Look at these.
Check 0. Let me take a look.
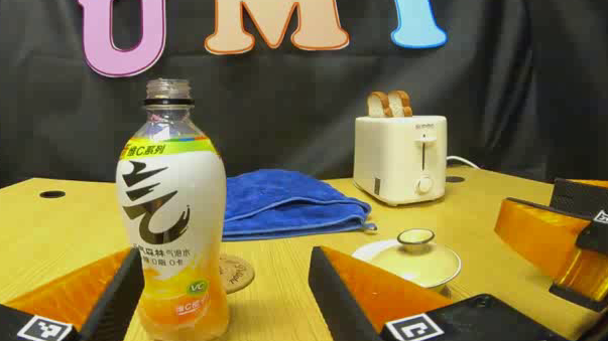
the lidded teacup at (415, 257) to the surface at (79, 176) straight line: 30 in
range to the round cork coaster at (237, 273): 12 in
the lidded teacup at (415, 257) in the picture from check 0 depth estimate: 8 in
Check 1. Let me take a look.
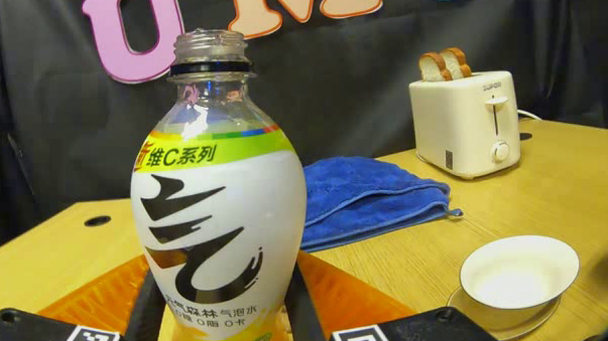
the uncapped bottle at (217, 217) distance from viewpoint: 3 in
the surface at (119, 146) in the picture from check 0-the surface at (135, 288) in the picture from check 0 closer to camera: the surface at (135, 288) in the picture from check 0
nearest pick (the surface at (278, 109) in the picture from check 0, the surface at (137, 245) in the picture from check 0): the surface at (137, 245) in the picture from check 0
